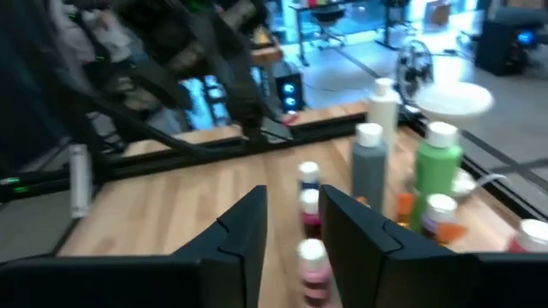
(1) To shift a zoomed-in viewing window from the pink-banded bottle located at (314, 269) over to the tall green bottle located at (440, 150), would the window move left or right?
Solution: Right
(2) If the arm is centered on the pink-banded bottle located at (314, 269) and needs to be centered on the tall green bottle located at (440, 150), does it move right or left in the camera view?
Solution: Right
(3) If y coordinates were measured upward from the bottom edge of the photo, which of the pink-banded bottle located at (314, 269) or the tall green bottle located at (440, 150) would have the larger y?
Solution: The tall green bottle
